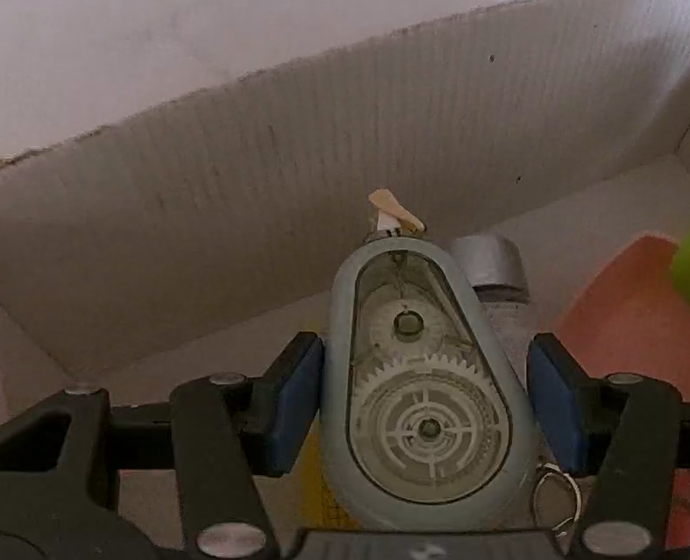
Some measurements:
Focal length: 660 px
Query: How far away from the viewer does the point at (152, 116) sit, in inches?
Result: 5.8 inches
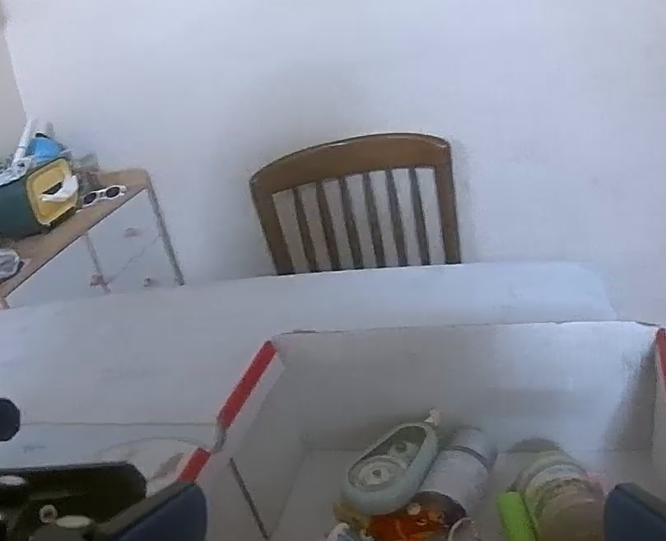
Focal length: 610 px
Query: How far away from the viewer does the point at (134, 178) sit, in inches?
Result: 59.4 inches
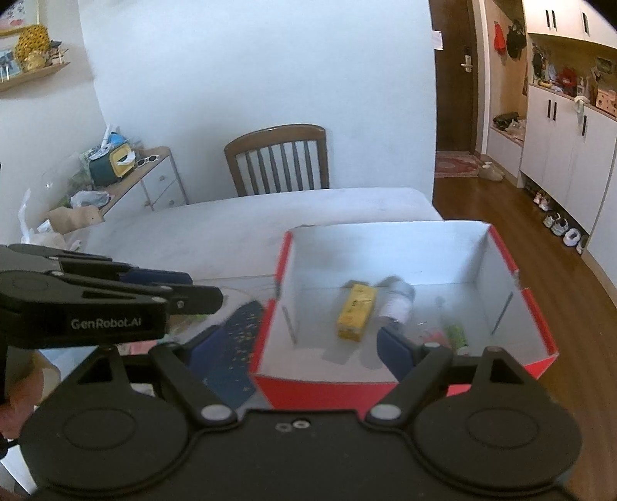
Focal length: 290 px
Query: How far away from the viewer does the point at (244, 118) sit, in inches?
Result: 45.4 inches
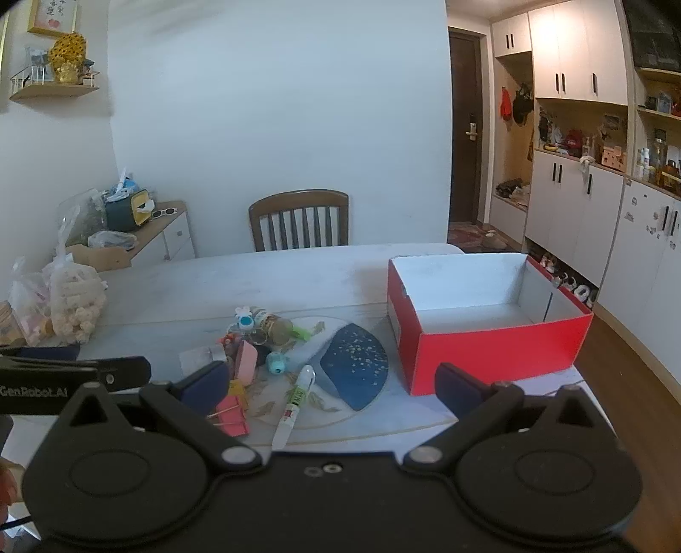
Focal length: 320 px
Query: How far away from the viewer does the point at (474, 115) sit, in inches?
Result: 102.9 inches
